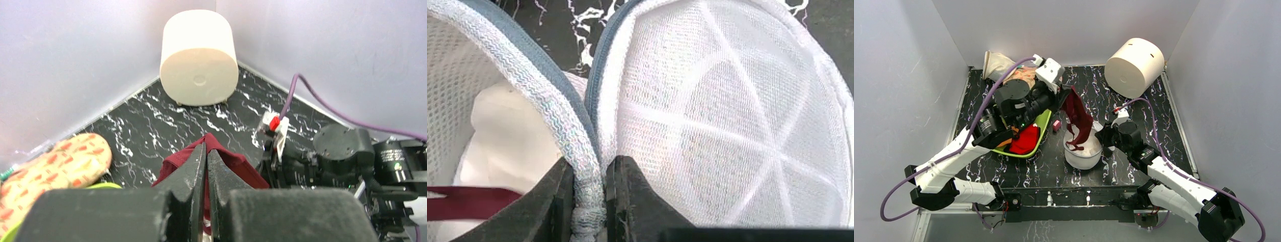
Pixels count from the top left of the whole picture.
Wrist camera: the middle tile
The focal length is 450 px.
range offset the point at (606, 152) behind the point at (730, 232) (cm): 10.1
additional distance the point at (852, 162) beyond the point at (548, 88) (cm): 9.1
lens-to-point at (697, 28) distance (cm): 18.2
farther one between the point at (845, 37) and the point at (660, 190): point at (845, 37)
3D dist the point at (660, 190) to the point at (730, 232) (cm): 12.1
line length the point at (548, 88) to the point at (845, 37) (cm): 18.0
